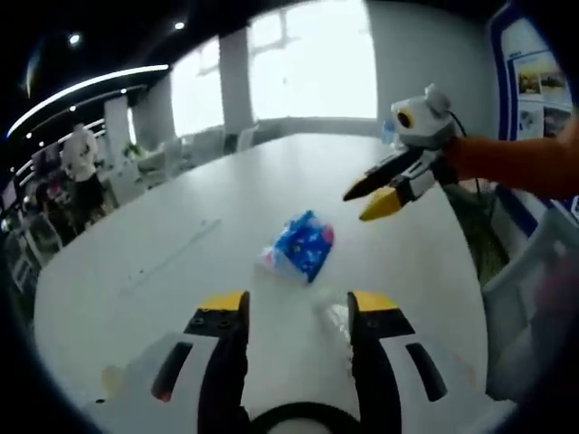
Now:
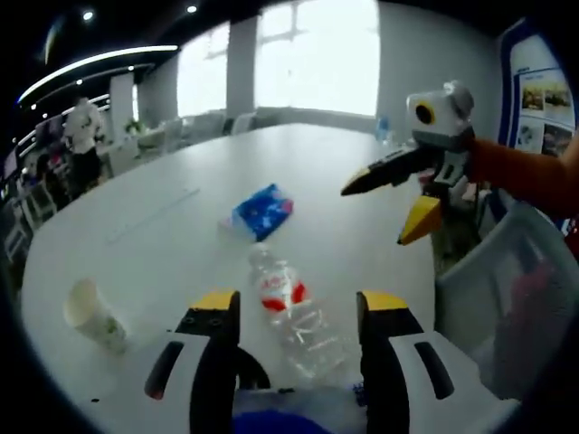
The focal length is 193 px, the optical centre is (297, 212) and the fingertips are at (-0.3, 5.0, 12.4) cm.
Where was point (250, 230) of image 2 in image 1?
[298, 270]
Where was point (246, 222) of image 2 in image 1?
[292, 262]
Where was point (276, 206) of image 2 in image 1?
[317, 236]
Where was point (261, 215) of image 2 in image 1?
[305, 250]
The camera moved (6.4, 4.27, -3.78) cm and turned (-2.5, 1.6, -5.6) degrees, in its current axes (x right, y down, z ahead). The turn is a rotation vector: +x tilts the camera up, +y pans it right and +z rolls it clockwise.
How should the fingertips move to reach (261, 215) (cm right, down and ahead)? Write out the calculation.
In image 1: (305, 250)
Lens distortion: small
Corrected for the turn = (305, 250) rotated by (2.5, -1.6, 5.6) degrees = (296, 242)
Disparity in x = 296 - 261 = 35 px
Pixels from centre = 296 - 297 = -1 px
Depth = (focal length * move right - pixels from centre * move ahead) / disparity = (193 * 6.4 - (-1) * (-3.78)) / 35 = (1235.2 - 3.78) / 35 = 1231.42 / 35 = 35.2 cm
Right of the camera = (x - centre x) * depth / focal length = (261 - 297) * 35.2 / 193 = -6.6 cm
Down from the camera = (y - centre y) * depth / focal length = (215 - 212) * 35.2 / 193 = 0.5 cm
Offset = (right, down, depth) - fingertips = (-6.6, 0.5, 35.2) - (-0.3, 5.0, 12.4) = (-6.3, -4.5, 22.8) cm
Between the fingers? no
